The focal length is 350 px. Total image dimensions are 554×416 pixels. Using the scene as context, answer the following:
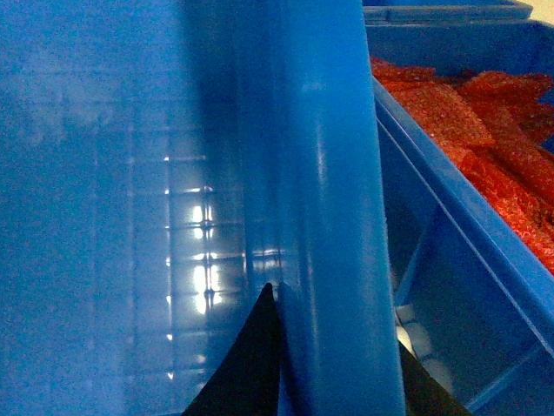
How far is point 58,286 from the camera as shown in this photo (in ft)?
0.65

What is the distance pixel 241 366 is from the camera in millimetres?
67

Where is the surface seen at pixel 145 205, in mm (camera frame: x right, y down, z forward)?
(-79, -1, 212)

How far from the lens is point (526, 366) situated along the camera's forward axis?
165mm

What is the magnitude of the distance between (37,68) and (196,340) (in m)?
0.20

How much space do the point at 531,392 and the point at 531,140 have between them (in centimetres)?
36.1

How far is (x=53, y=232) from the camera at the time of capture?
0.20 metres

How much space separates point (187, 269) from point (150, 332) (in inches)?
1.58

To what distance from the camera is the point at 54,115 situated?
0.21 meters

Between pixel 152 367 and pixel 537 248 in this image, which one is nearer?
pixel 152 367

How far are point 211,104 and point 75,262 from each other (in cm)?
12.6

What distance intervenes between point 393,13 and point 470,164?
33.2 cm

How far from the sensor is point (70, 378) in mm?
187

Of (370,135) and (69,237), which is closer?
(370,135)

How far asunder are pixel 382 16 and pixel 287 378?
61.2 centimetres

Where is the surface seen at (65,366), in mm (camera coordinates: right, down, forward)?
(-115, 87, 189)

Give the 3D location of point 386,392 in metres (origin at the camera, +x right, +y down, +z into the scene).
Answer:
(0.018, 0.031, 0.057)

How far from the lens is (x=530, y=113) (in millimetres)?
470

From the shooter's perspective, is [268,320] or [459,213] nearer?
[268,320]

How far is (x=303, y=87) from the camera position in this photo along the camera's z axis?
0.07 meters

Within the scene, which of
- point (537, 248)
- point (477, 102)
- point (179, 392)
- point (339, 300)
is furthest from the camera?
point (477, 102)

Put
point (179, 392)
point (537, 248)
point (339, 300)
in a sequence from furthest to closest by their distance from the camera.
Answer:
point (537, 248), point (179, 392), point (339, 300)

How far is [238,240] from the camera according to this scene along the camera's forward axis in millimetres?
210
